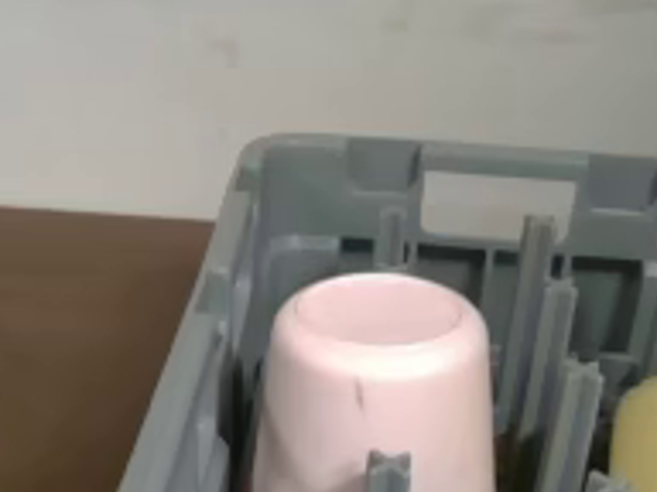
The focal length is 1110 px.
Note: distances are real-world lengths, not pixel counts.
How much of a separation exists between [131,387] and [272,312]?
0.067m

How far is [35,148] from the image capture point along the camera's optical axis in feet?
2.060

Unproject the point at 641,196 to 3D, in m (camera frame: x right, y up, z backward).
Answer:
(0.124, 0.019, -0.460)

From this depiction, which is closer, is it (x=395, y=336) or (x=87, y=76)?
(x=395, y=336)

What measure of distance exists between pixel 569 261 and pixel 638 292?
0.031 meters

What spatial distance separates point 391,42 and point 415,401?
0.348m

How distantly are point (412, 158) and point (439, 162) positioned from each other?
0.012m

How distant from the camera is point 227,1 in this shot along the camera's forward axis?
1.943 ft

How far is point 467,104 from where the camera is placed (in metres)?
0.612

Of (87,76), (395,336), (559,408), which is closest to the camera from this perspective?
(395,336)

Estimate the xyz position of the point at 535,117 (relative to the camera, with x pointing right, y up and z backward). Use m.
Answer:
(0.109, 0.067, -0.614)

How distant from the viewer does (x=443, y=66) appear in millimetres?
604

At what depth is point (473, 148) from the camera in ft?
1.506

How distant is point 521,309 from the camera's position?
426mm

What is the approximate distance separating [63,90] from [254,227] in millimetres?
251

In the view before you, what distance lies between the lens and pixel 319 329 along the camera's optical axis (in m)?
0.291

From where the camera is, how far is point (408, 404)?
282mm

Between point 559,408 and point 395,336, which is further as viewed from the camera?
point 559,408

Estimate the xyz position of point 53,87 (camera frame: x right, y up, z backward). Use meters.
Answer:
(-0.153, 0.087, -0.614)

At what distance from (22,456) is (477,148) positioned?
0.217 metres

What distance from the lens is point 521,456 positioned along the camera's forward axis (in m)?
0.396

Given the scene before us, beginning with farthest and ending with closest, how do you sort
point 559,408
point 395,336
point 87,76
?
point 87,76 → point 559,408 → point 395,336
